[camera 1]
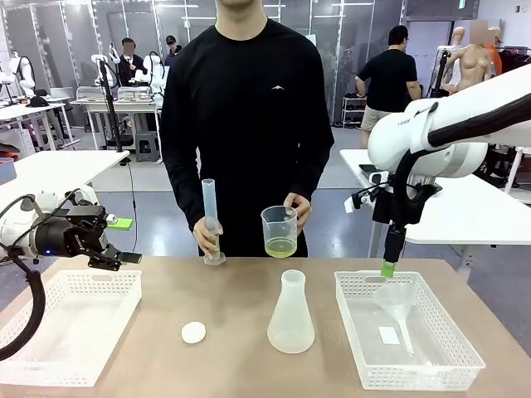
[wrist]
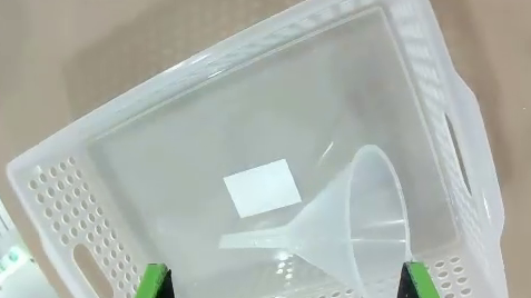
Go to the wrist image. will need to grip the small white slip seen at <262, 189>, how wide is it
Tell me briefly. Looks like 35 millimetres.
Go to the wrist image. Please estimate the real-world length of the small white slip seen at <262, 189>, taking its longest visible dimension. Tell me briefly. That's around 51 millimetres.
